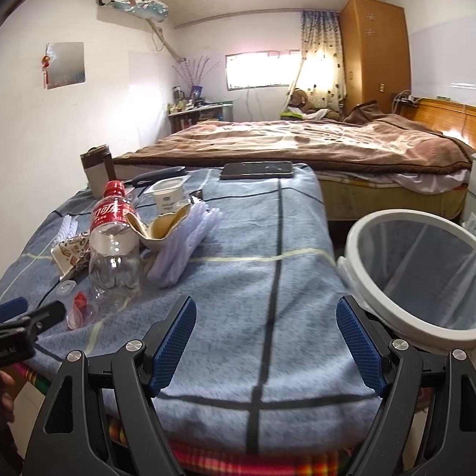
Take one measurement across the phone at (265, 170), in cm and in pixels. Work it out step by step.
Real size ~ 15.6 cm
Opposite edges: (221, 172), (292, 169)
Apparent size = sqrt((292 - 221)**2 + (172 - 169)**2) = 71 px
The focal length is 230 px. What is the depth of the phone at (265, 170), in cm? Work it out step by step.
Depth = focal length * real size / apparent size = 230 * 15.6 / 71 = 50.5 cm
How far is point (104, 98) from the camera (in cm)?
122.5
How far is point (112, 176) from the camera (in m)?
0.451
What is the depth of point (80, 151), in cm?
113.2
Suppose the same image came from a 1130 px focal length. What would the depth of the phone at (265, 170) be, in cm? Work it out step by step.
Depth = focal length * real size / apparent size = 1130 * 15.6 / 71 = 248.3 cm
